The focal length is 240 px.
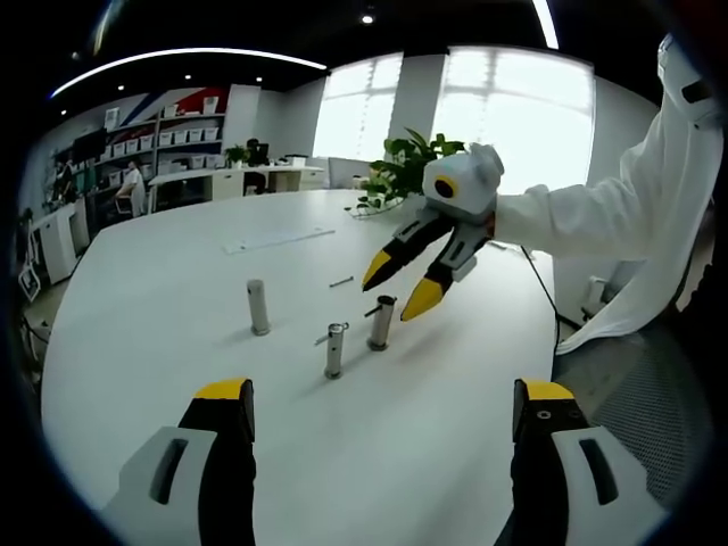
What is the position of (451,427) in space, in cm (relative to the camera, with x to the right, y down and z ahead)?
(6.8, 14.2, 19.0)

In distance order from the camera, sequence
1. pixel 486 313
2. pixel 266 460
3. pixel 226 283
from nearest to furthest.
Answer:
pixel 266 460, pixel 226 283, pixel 486 313

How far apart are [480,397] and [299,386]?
191 millimetres

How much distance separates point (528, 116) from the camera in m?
1.658

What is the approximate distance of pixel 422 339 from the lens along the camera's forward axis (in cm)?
30.4

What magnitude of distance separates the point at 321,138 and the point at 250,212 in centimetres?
376.8

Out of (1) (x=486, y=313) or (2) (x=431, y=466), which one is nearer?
(2) (x=431, y=466)

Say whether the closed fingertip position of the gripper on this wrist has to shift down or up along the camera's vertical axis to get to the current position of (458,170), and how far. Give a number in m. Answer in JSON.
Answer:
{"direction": "up", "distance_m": 0.162}

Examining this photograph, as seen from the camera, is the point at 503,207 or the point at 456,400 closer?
the point at 456,400

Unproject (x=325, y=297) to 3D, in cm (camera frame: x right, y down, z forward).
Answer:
(-7.9, 3.0, 35.4)

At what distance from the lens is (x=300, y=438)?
0.159m

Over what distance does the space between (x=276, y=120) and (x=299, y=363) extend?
588.0cm

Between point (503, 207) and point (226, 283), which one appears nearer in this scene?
point (503, 207)

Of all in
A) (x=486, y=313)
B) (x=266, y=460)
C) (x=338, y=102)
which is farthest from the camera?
(x=338, y=102)

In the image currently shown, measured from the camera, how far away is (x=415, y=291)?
9.30 inches

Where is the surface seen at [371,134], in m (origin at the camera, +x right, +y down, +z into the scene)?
(-0.110, -2.039, 3.013)

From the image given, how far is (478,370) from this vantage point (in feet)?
0.865

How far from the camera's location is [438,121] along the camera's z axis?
2295 mm

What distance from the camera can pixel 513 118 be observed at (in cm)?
176.9

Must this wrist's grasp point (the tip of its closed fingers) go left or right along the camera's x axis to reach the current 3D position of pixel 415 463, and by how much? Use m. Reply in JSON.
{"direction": "right", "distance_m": 0.027}

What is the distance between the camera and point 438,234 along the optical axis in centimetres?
27.6

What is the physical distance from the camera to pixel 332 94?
3.257 metres

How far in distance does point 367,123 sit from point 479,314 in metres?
3.495

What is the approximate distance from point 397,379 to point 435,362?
0.056 m

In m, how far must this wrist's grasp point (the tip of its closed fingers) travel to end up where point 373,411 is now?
0.106

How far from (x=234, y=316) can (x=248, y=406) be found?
228 millimetres

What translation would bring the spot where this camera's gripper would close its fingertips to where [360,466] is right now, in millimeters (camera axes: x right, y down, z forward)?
(-19, 91, 31)
